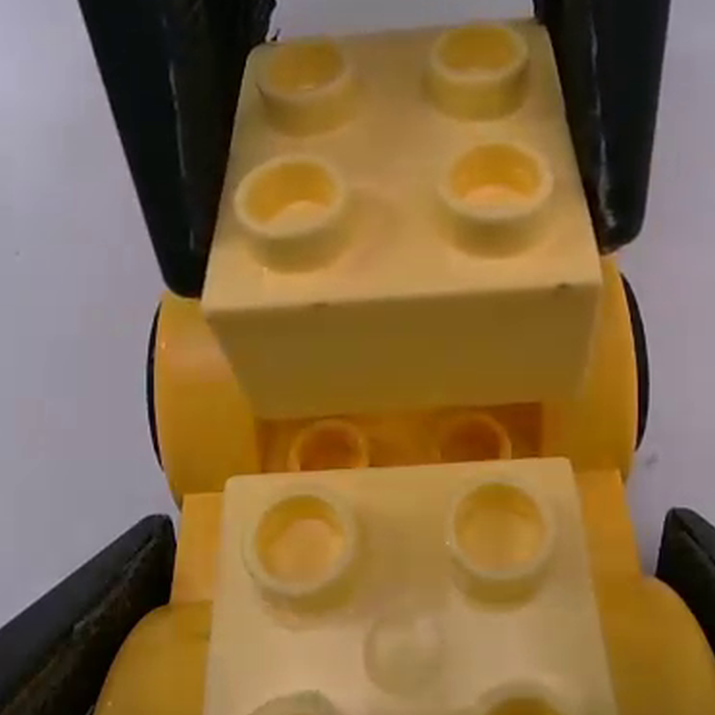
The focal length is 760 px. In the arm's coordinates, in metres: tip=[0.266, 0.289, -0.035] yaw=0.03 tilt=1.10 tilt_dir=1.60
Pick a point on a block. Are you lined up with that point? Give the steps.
Block: pixel (404, 256)
Spot straight below the gripper: (422, 560)
Offset right in the image: about -0.001 m
Offset up in the image: about 0.010 m
Image right, in the arm's axes = (cos(yaw), sin(yaw)) = (cos(0.03), sin(0.03)) = (1.000, 0.030)
Image up, in the arm's axes = (-sin(yaw), cos(yaw)) = (-0.030, 1.000)
Move = offset right * image right + offset up * image up = -0.001 * (1.000, 0.030) + 0.010 * (-0.030, 1.000) = (-0.001, 0.010) m
New position = tip + move = (0.266, 0.289) + (-0.001, 0.010) = (0.265, 0.299) m
Length of the move = sqrt((-0.001)^2 + 0.010^2) = 0.010 m
Lined up (within 0.02 m)? 0.010 < 0.02, so yes
